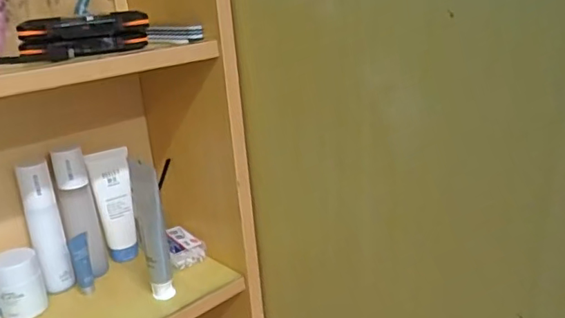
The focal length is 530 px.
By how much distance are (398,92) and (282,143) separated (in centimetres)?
16.9

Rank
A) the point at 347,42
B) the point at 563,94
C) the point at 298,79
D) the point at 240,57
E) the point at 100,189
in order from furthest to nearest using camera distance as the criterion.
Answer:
the point at 100,189 > the point at 240,57 > the point at 298,79 > the point at 347,42 > the point at 563,94

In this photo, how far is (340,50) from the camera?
49.8 cm

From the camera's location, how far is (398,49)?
464 millimetres

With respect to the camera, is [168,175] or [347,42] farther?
[168,175]

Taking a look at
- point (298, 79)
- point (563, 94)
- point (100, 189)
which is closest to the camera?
point (563, 94)

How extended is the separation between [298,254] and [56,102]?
14.79 inches

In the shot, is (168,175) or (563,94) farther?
(168,175)

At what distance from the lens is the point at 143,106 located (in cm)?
77.7

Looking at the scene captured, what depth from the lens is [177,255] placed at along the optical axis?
71.6cm

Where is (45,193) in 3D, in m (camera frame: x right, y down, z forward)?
(-0.291, 0.042, 0.655)

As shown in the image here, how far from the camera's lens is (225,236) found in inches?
27.79

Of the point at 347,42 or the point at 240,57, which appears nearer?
the point at 347,42

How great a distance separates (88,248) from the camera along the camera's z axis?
0.702 metres

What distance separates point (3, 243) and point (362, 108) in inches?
18.75

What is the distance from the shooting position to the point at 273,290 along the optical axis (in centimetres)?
69.8

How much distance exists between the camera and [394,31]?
0.459 meters

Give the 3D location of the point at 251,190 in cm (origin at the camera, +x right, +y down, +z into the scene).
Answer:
(-3.9, 3.9, 66.7)

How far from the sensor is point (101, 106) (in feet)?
2.429

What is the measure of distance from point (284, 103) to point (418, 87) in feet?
0.534

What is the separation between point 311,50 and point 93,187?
14.41 inches

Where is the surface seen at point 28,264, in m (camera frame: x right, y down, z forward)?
(-0.299, 0.124, 0.628)

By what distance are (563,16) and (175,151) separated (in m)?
0.524
